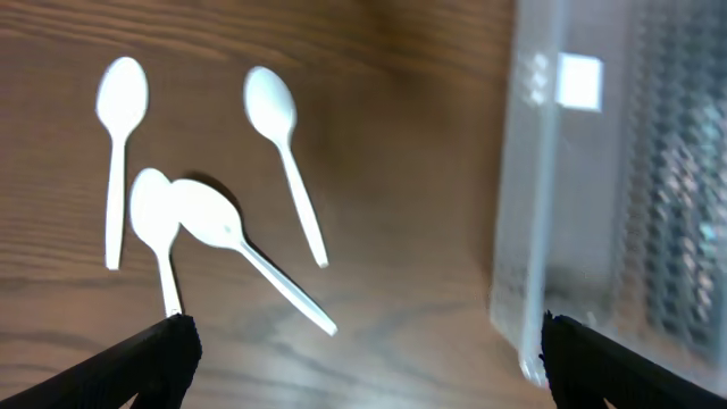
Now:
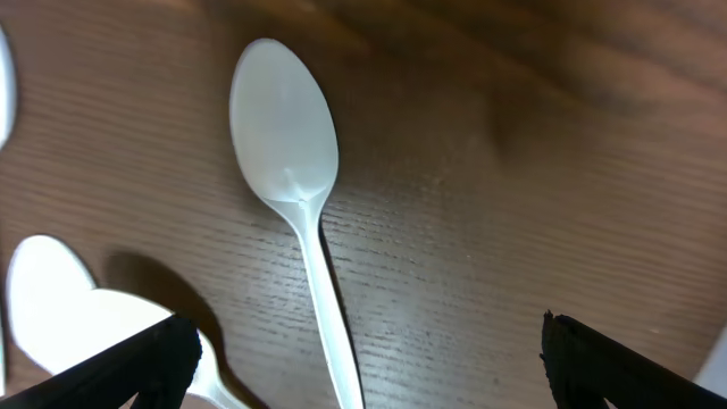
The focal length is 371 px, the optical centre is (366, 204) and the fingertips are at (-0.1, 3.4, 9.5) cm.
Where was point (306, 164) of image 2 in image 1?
[281, 116]
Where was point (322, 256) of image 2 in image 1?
[292, 159]
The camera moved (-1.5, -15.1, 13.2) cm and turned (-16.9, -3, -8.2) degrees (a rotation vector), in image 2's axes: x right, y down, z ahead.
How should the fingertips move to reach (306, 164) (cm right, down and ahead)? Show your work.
Match in image 1: (281, 116)
Lens distortion: small
With the camera's turn undone = (281, 116) rotated by (16.9, 3, 8.2) degrees = (315, -22)
Disparity in y = -22 − 164 = -186 px
Pixels from centre = -22 − 204 = -226 px
Depth = (focal length × move down − pixels from centre × move ahead) ÷ disparity = (371 × (-15.1) − (-226) × 13.2) ÷ (-186) = (-5602.1 − (-2983.2)) ÷ (-186) = -2618.9 ÷ (-186) = 14.1 cm
Right of the camera = (x − centre x) × depth ÷ focal length = (306 − 366) × 14.1 ÷ 371 = -2.3 cm
Down from the camera = (y − centre y) × depth ÷ focal length = (164 − 204) × 14.1 ÷ 371 = -1.5 cm
From the fingertips = (right, down, depth) − fingertips = (-2.3, -1.5, 14.1) − (-0.1, 3.4, 9.5) = (-2.2, -4.9, 4.6) cm
Between the fingers? no
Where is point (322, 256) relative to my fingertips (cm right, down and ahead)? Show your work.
Match in image 1: (292, 159)
Lens distortion: small
With the camera's turn undone = (292, 159) rotated by (16.9, 3, 8.2) degrees = (322, 32)
Disparity in y = 32 − 256 = -224 px
Pixels from centre = 32 − 204 = -172 px
Depth = (focal length × move down − pixels from centre × move ahead) ÷ disparity = (371 × (-15.1) − (-172) × 13.2) ÷ (-224) = (-5602.1 − (-2270.4)) ÷ (-224) = -3331.7 ÷ (-224) = 14.9 cm
Right of the camera = (x − centre x) × depth ÷ focal length = (322 − 366) × 14.9 ÷ 371 = -1.8 cm
Down from the camera = (y − centre y) × depth ÷ focal length = (256 − 204) × 14.9 ÷ 371 = 2.1 cm
From the fingertips = (right, down, depth) − fingertips = (-1.8, 2.1, 14.9) − (-0.1, 3.4, 9.5) = (-1.7, -1.3, 5.4) cm
Between the fingers? no
